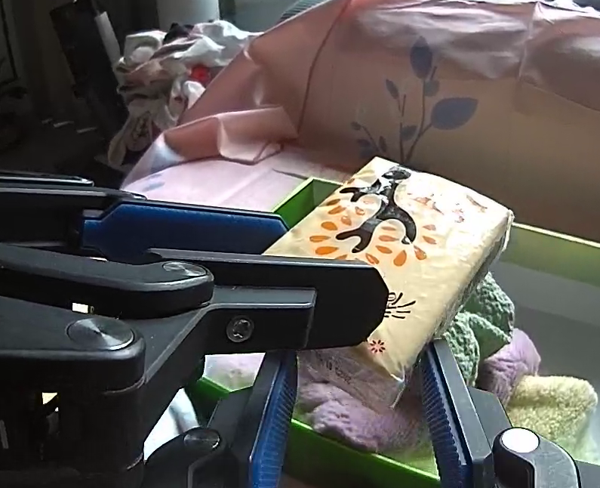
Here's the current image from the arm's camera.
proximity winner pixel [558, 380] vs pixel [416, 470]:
pixel [416, 470]
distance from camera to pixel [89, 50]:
1.130 m
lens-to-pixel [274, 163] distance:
0.551 m
